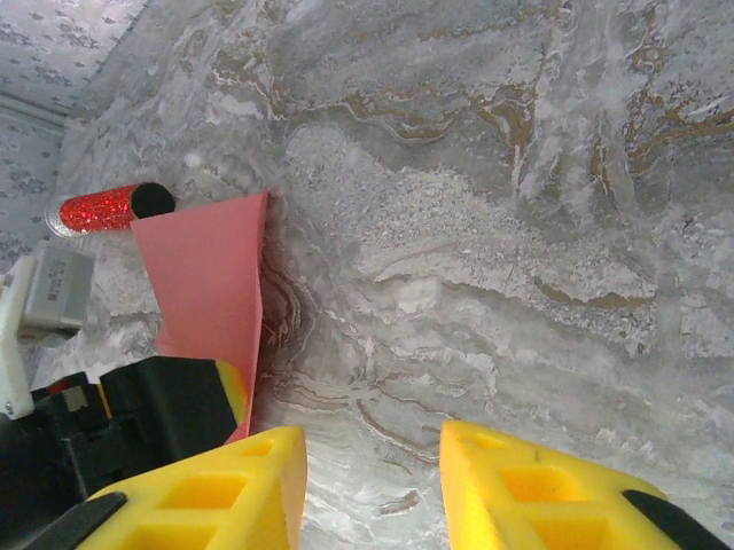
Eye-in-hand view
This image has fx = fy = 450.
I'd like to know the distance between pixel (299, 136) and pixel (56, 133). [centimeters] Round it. 66 cm
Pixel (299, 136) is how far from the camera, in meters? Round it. 0.29 m
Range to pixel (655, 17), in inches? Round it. 6 in
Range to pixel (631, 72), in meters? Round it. 0.16 m
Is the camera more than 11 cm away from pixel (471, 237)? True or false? true
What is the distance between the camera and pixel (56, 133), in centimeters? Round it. 73 cm
